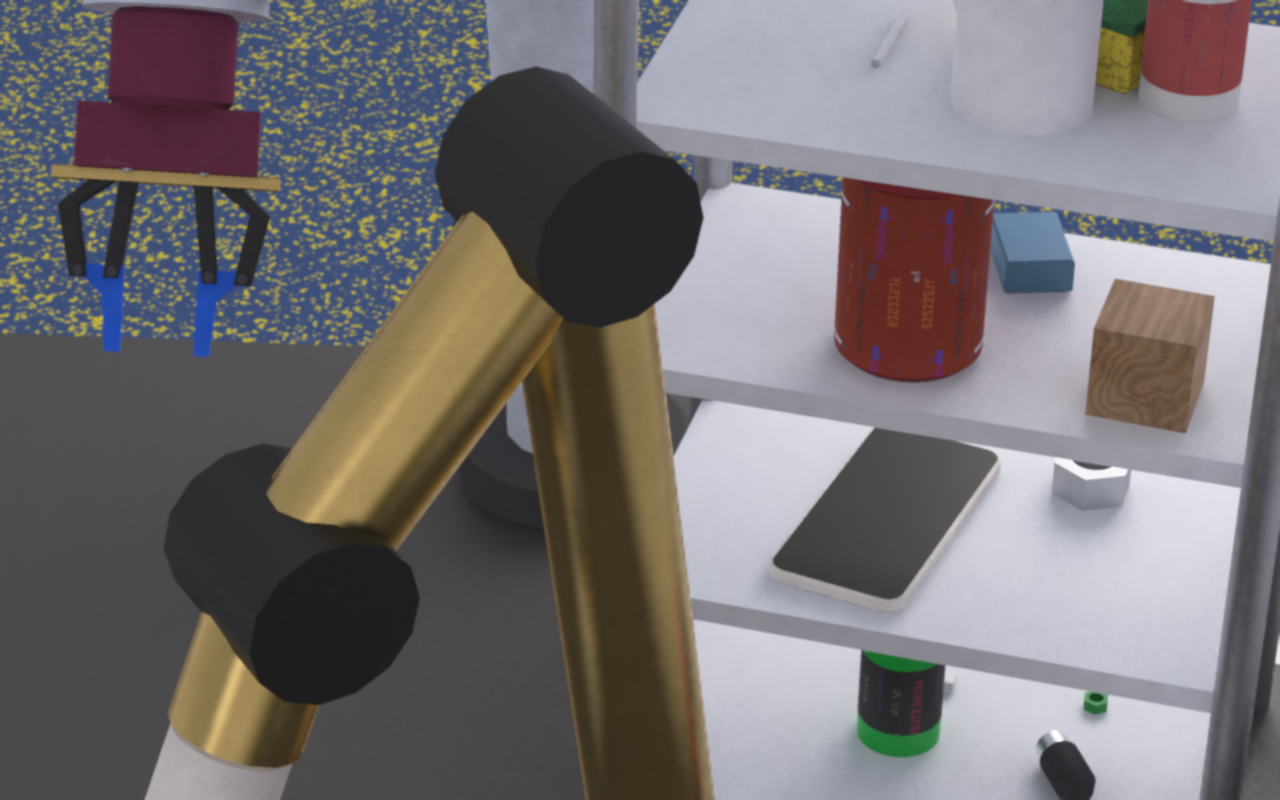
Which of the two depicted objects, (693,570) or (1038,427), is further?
(693,570)

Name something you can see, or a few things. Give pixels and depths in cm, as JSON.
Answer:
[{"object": "plug", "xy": [1065, 767], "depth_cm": 179.7}, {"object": "block", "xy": [1031, 253], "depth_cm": 172.1}]

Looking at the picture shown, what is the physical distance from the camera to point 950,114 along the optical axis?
5.246ft

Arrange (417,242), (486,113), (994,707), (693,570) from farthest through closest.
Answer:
1. (417,242)
2. (994,707)
3. (693,570)
4. (486,113)

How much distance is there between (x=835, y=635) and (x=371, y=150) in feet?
8.462

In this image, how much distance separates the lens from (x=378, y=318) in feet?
12.733

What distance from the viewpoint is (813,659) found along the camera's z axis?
6.264 feet

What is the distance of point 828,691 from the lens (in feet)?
6.183

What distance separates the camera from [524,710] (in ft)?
6.195

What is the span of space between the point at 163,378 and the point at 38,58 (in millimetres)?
2336

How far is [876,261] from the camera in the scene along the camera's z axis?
1.617 meters

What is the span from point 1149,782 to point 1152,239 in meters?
2.299

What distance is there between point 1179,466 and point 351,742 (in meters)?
0.514

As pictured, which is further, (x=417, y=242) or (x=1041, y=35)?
(x=417, y=242)

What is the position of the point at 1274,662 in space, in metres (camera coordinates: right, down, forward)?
(0.354, 0.146, 1.879)

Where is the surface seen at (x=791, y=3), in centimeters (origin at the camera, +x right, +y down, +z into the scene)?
(7.6, -20.0, 169.7)

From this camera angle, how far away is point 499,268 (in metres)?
1.234

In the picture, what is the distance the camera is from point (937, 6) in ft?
5.565
